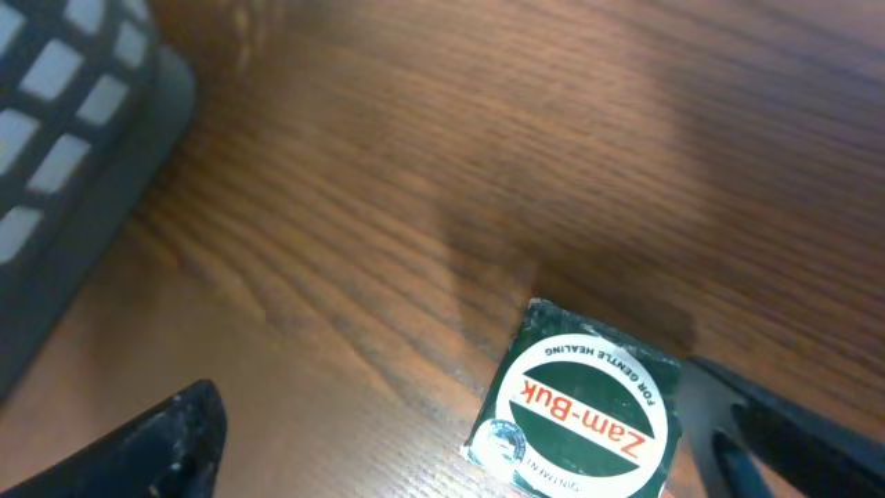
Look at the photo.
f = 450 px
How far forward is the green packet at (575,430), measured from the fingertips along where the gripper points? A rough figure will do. 4 cm
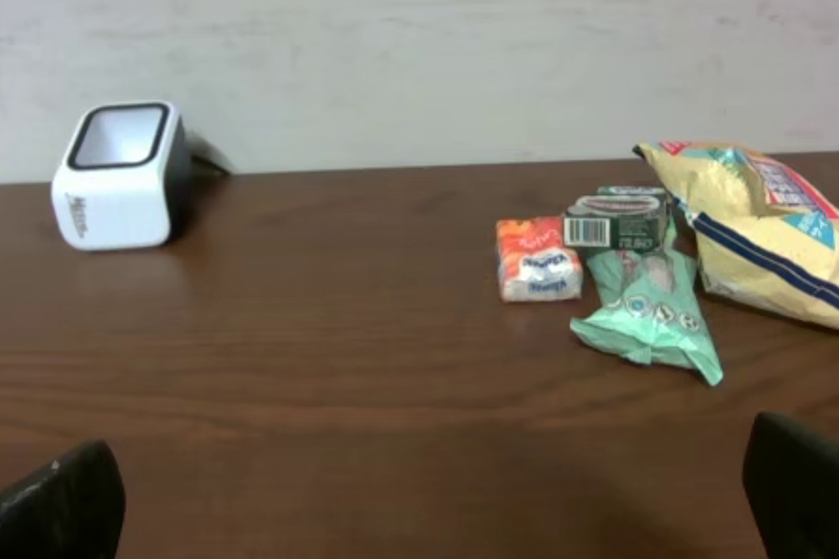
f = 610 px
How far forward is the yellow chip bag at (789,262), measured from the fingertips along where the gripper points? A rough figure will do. 25 cm
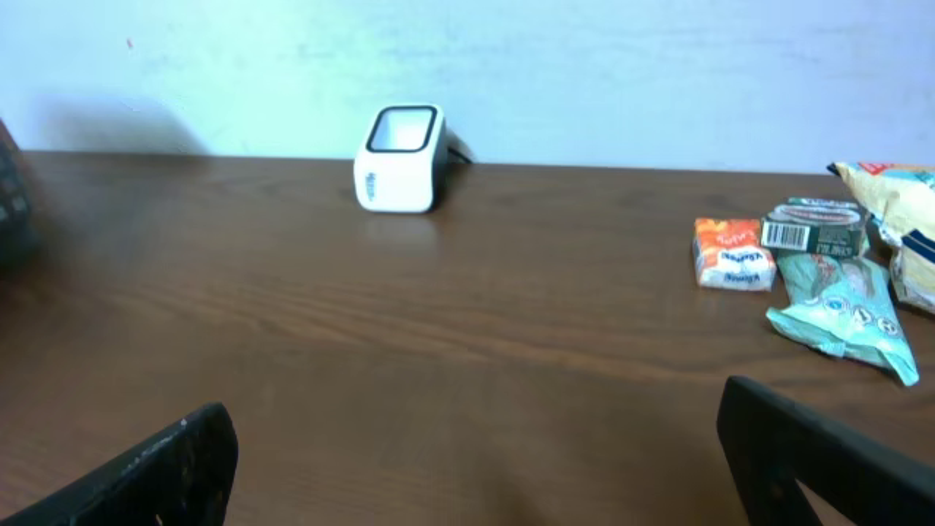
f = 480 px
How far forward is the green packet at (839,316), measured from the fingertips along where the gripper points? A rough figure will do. 19 cm
